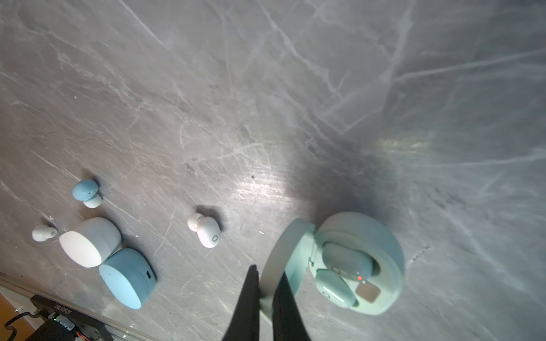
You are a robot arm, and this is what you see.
Query: How far is the spot at (461, 121) away from the spot at (408, 319), in mm? A rough figure will do.
Result: 126 mm
Query: Check whether the distance from the camera to the spot at (408, 319) exceeds 60 mm.
Result: yep
Query: The spot at (55, 164) and the spot at (394, 24): distance, in mm? A rough figure will do.
Result: 277 mm
Query: Distance of the spot at (206, 259) relative to the spot at (430, 296), in mm? A rough figure will do.
Result: 163 mm
Query: Farther one, the spot at (430, 296) or the spot at (461, 121)?
Result: the spot at (430, 296)
Query: Tell me whether the spot at (394, 24) is closer to the camera than the spot at (206, 259).
Result: yep
Query: the camera and the spot at (237, 167) less than 60 mm apart?
Result: nope
